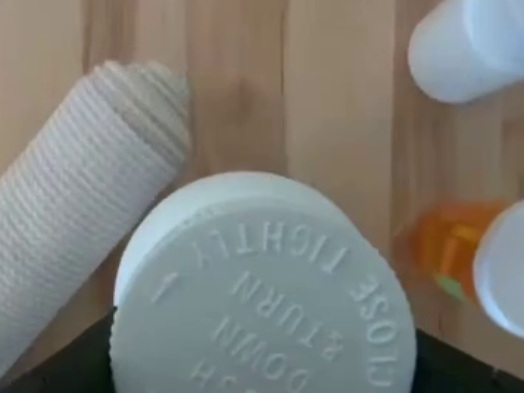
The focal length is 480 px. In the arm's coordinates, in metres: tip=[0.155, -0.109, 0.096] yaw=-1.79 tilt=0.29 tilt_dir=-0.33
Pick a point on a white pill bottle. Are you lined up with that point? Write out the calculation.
White pill bottle: pixel (262, 337)
Spot straight below the gripper: (249, 329)
Error right in the image: about -0.002 m
Error up in the image: about 0.007 m
Image right, in the arm's axes = (cos(yaw), sin(yaw)) = (cos(-1.79), sin(-1.79)) = (-0.217, -0.976)
Image up, in the arm's axes = (-sin(yaw), cos(yaw)) = (0.976, -0.217)
Move = error right * image right + error up * image up = -0.002 * (-0.217, -0.976) + 0.007 * (0.976, -0.217) = (0.007, 0.000) m
New position = tip + move = (0.155, -0.109) + (0.007, 0.000) = (0.162, -0.109) m
Length of the move = sqrt(0.007^2 + 0.000^2) = 0.007 m
Lined up (within 0.02 m)? 0.007 < 0.02, so yes
